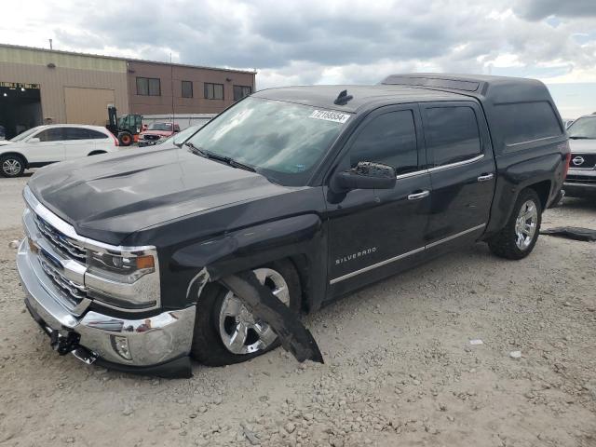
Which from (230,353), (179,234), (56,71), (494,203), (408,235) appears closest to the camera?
(179,234)

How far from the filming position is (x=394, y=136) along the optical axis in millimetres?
3846

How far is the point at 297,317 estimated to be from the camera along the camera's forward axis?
10.4 feet

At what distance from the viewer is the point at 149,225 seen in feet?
8.41

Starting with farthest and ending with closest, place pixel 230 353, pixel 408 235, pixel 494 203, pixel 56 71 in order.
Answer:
pixel 56 71 → pixel 494 203 → pixel 408 235 → pixel 230 353

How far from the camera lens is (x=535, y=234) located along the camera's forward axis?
5691 mm

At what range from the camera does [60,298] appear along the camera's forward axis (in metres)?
2.93

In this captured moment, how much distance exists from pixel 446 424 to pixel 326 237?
1.35 metres

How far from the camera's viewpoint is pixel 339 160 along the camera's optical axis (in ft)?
11.2

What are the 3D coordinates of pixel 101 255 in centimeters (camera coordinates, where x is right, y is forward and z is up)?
(-105, 257, -17)

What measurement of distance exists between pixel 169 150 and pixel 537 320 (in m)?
3.44

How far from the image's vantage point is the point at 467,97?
15.5 feet

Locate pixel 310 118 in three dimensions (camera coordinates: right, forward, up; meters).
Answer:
(0.10, 3.79, 0.82)

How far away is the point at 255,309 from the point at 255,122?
5.92 ft

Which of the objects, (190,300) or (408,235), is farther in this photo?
(408,235)

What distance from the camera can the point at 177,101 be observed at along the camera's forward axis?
45.9 meters

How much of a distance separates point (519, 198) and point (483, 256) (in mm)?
818

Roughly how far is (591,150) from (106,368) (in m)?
8.67

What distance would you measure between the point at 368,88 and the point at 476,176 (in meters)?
1.31

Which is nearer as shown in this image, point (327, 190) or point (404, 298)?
point (327, 190)

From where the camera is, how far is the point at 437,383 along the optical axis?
10.2 feet

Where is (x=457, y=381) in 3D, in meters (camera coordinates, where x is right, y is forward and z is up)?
(1.04, 3.15, -1.03)

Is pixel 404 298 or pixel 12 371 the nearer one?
pixel 12 371
